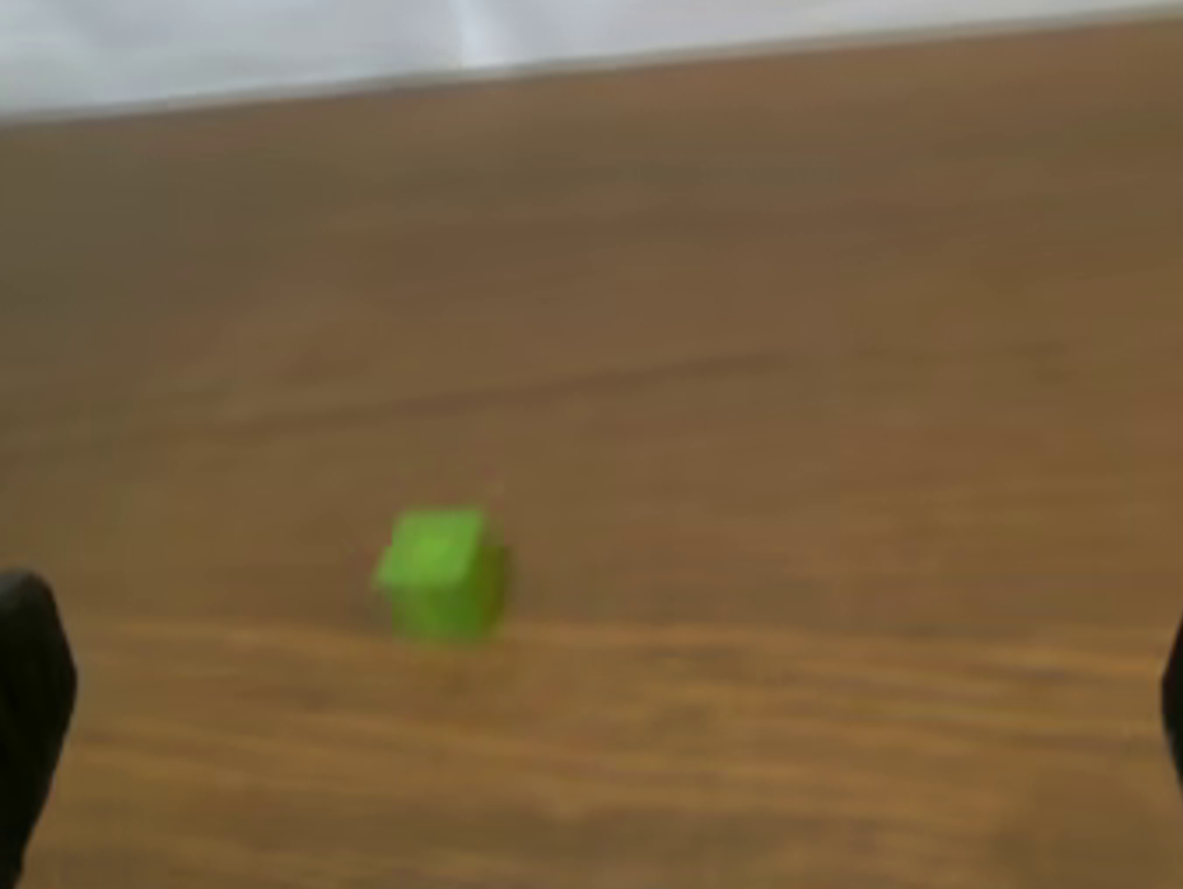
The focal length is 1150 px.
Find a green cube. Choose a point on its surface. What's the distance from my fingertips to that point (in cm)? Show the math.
Where the fingertips would meet: pixel (614, 644), depth ≈ 9.9 cm
Green cube: pixel (442, 575), depth ≈ 32.5 cm
Forward = object depth - fingertip depth = 32.5 - 9.9 = 22.6 cm
Right of the fingertips ≈ -4.8 cm
Down from the fingertips ≈ 5.0 cm
Total distance = √(forward² + right² + down²) = √(22.6² + (-4.8)² + 5.0²) = 23.6 cm
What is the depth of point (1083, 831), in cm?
25.9
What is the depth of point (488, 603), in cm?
33.6
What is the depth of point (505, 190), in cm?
54.9
